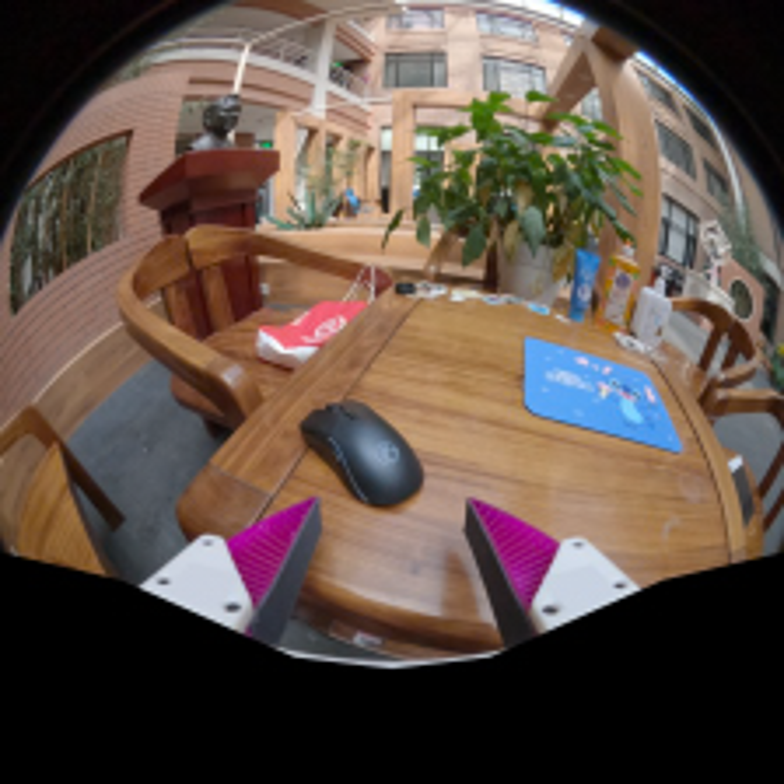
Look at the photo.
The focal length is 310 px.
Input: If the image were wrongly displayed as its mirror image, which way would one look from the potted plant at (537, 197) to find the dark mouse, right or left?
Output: right
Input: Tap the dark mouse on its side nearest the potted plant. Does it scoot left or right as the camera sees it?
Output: left
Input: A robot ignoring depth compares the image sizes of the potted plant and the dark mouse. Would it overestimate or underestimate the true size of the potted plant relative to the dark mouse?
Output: underestimate
